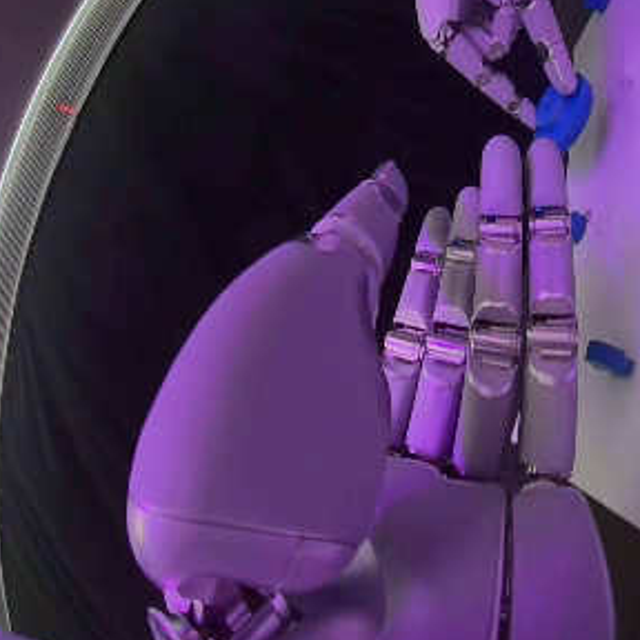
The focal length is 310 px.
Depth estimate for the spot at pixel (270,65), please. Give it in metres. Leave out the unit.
0.647
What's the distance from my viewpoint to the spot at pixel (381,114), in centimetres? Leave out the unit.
56.6
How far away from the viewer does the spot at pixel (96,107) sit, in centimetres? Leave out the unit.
80.9
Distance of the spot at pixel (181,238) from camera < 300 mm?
no
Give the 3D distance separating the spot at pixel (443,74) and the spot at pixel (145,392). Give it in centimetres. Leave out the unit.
88.4
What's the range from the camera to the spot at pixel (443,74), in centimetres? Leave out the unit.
54.2
